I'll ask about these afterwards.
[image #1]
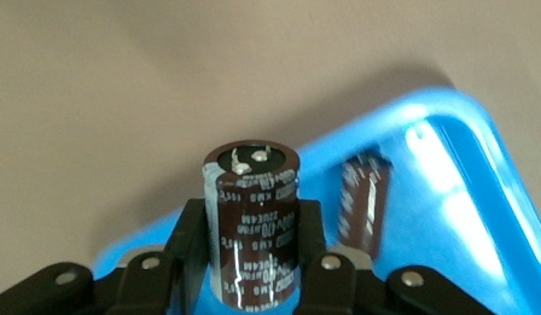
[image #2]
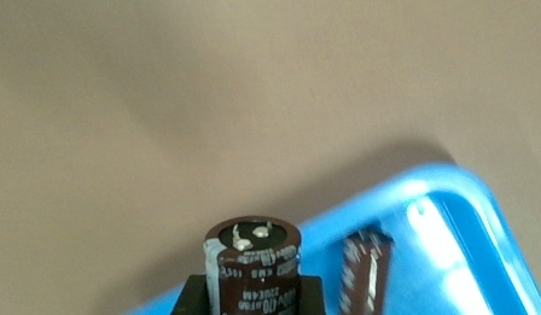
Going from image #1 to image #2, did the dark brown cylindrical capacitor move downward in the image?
yes

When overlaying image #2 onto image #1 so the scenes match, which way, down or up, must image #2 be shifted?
up

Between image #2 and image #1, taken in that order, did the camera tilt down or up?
down

